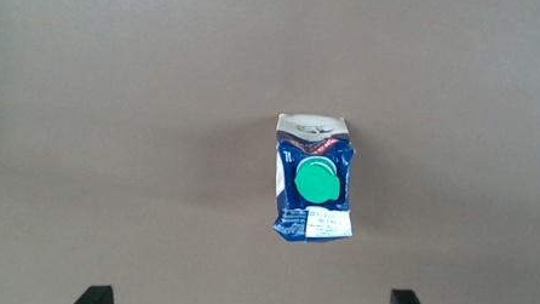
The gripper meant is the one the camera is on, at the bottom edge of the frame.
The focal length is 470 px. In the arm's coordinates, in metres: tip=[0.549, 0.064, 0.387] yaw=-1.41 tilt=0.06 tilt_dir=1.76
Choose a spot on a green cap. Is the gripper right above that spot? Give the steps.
Green cap: pixel (317, 183)
Going straight down, the gripper lands at: (285, 177)
Error right in the image ≈ 0.024 m
Error up in the image ≈ -0.002 m
Image right, in the arm's axes = (cos(yaw), sin(yaw)) = (cos(-1.41), sin(-1.41)) = (0.160, -0.987)
Image up, in the arm's axes = (-sin(yaw), cos(yaw)) = (0.987, 0.160)
Move = error right · image right + error up · image up = 0.024 · (0.160, -0.987) + (-0.002) · (0.987, 0.160) = (0.002, -0.024) m
New position = tip + move = (0.549, 0.064) + (0.002, -0.024) = (0.551, 0.040) m
Length of the move = √(0.002² + (-0.024)²) = 0.024 m
Lined up (within 0.02 m)? 0.024 ≥ 0.02, so no
